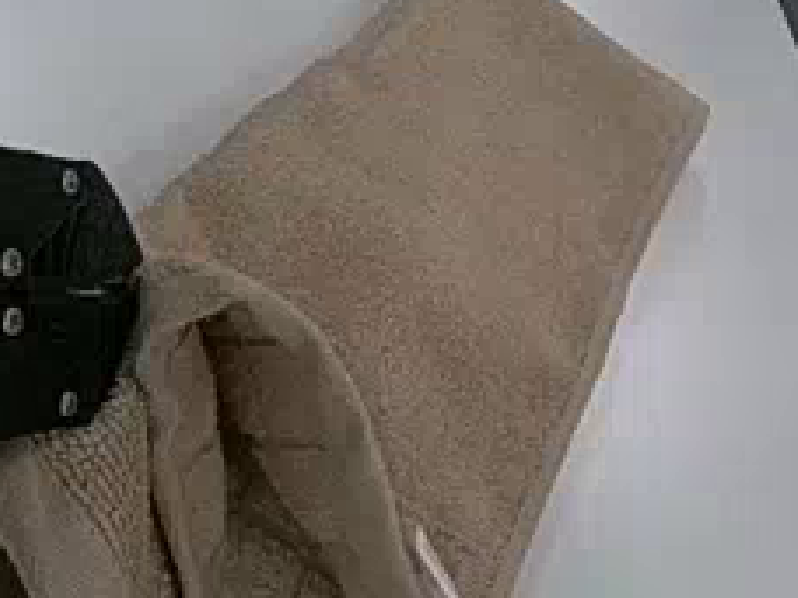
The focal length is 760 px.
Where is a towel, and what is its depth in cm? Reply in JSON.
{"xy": [243, 547], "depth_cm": 21.6}
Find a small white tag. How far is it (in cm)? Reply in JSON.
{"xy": [435, 571], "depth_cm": 23.6}
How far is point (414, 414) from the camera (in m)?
0.26
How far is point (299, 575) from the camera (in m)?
0.22
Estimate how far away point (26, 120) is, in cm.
27.7
